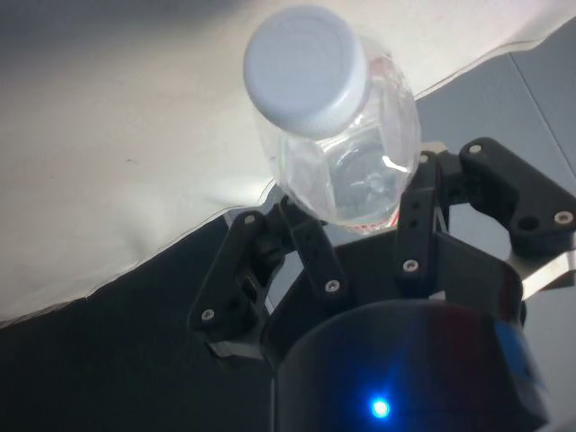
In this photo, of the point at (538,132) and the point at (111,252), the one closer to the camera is the point at (111,252).
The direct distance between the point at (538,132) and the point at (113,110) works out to 104 centimeters.
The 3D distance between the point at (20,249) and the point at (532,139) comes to 101 centimeters.
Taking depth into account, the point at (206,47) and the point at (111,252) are 45 centimeters apart.
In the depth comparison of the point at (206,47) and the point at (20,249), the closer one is the point at (206,47).
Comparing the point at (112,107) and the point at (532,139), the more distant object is the point at (532,139).
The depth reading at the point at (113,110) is 30 centimeters.
